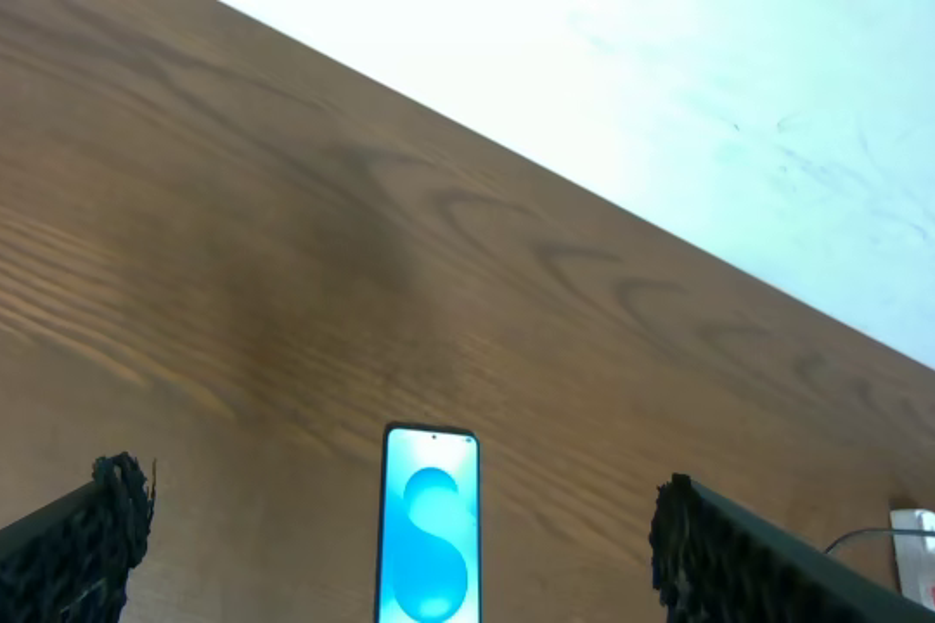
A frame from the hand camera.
1. Would the gripper still be short of the phone after advancing 10 centimetres in the direction it points?
Yes.
2. Report the horizontal and vertical correction that brings the gripper in line with the phone. Give it in centimetres. Just the number. Positive means right and down.
2.0, 23.9
